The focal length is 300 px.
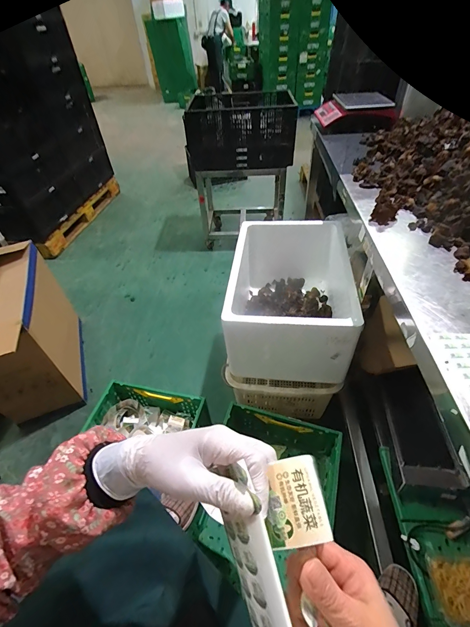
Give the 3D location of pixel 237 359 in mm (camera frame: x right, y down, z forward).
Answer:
(7, 151, 995)

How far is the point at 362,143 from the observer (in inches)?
48.27

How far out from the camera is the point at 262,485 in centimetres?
23.3

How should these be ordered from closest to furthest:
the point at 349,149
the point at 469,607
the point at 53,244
the point at 469,607
the point at 349,149
the point at 53,244

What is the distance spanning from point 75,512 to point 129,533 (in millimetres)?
261

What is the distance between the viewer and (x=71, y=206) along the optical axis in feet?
7.85

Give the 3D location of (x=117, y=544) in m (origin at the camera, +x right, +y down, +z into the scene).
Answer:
(-0.175, 0.344, 0.447)

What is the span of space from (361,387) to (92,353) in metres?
1.28

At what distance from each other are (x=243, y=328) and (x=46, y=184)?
2074 millimetres

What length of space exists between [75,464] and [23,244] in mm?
1415

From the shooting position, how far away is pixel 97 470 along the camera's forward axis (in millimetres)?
276

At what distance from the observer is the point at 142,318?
1.69 meters

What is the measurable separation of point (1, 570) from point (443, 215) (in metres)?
1.00

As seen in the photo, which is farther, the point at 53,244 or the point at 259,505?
the point at 53,244

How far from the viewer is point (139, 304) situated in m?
1.81

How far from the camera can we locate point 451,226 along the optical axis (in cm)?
71.1

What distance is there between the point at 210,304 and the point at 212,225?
0.68 meters

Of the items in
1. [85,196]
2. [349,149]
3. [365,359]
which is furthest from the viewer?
[85,196]

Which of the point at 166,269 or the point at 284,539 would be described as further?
the point at 166,269

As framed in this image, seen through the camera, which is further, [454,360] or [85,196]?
[85,196]

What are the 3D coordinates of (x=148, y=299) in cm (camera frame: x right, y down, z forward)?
(-52.8, -8.8, 182.4)

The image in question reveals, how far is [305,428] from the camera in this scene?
104.1 cm

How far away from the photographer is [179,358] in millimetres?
1543
